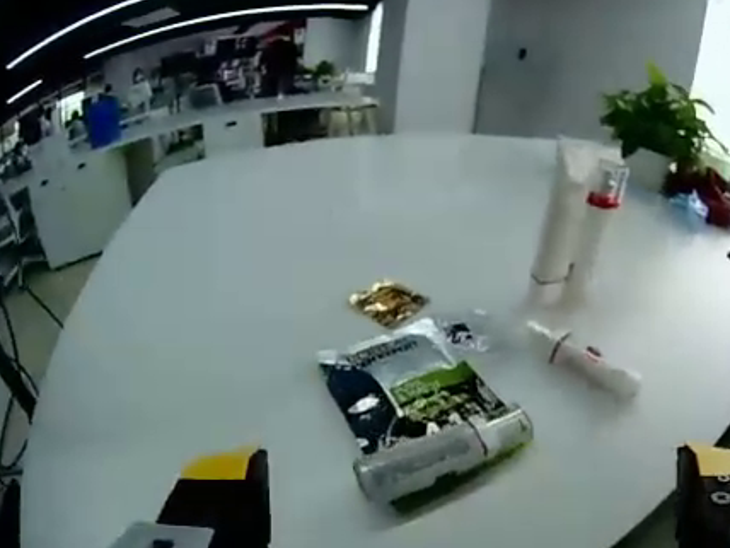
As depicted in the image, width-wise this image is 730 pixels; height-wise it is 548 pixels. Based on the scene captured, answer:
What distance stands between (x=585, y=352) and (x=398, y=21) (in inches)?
115.13

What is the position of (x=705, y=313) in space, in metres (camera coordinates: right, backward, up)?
(0.456, -0.326, -0.047)

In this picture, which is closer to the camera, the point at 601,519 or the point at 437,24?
the point at 601,519

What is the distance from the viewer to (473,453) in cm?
20.0

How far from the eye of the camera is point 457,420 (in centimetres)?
25.0

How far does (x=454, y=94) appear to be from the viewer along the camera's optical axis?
2.682m

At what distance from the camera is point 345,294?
400 millimetres

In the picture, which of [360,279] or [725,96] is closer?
[360,279]

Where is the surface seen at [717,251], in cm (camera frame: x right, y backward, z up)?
(72.5, -48.6, 6.6)

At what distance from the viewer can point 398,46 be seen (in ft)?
7.942

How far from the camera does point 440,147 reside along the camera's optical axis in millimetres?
1021

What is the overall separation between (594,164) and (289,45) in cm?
426.5

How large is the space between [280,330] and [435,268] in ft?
0.664

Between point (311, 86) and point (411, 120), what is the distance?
1.404m

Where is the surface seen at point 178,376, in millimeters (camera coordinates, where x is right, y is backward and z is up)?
(-186, -305, -91)

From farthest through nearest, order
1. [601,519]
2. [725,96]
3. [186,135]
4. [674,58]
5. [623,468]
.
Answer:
1. [186,135]
2. [674,58]
3. [725,96]
4. [623,468]
5. [601,519]

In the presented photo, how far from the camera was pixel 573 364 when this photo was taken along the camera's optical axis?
268 mm

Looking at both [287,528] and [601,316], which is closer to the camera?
[287,528]

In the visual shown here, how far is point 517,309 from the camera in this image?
0.362 metres

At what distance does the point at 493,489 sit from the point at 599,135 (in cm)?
282.1

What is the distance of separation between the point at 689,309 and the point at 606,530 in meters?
0.360

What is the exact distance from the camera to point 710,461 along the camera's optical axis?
0.190 ft

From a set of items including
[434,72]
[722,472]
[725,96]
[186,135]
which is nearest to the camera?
[722,472]
